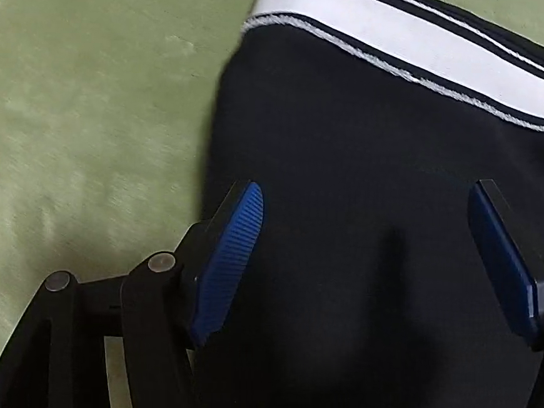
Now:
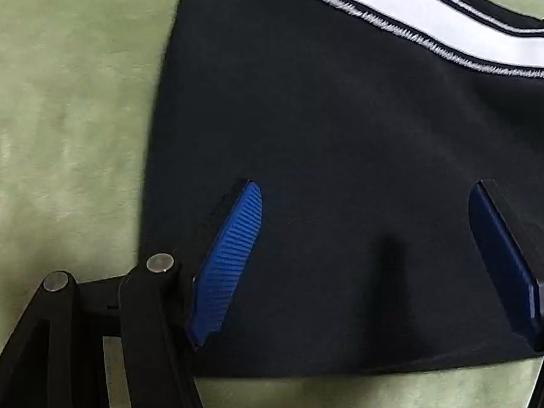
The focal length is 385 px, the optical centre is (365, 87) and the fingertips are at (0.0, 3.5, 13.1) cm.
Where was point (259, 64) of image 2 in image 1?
[313, 147]
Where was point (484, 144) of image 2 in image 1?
[538, 211]
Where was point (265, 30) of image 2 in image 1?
[318, 107]
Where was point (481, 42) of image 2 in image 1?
[540, 99]
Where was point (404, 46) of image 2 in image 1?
[463, 110]
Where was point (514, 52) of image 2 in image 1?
out of view
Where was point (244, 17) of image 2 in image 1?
[296, 93]
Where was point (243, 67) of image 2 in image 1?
[297, 152]
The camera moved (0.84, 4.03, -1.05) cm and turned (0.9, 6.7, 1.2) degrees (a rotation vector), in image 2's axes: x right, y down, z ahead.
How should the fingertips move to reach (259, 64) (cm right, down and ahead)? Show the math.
Same point in image 1: (313, 147)
Lens distortion: small
Without the rotation = (313, 147) rotated by (-0.9, -6.7, -1.2) degrees = (267, 156)
Shift in y = 156 - 64 = 92 px
Pixels from centre = 156 - 87 = 69 px
Depth = (focal length · move down - pixels from centre · move ahead) / shift = (385 · 4.03 - 69 · (-1.05)) / 92 = (1551.55 - (-72.45)) / 92 = 1624 / 92 = 17.7 cm
Right of the camera = (x - centre x) · depth / focal length = (259 - 365) · 17.7 / 385 = -4.9 cm
Down from the camera = (y - centre y) · depth / focal length = (64 - 87) · 17.7 / 385 = -1.1 cm
From the fingertips = (right, down, depth) - fingertips = (-4.9, -1.1, 17.7) - (0.0, 3.5, 13.1) = (-4.9, -4.6, 4.6) cm
Between the fingers? no
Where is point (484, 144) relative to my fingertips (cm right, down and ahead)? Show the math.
Same point in image 1: (538, 211)
Lens distortion: too large to triangulate
Depth by eye ≈ 21.8 cm
Right of the camera ≈ 7.0 cm
Down from the camera ≈ 3.3 cm
From the fingertips = (right, down, depth) - fingertips = (7.0, 3.3, 21.8) - (0.0, 3.5, 13.1) = (7.0, -0.2, 8.7) cm
Between the fingers? no
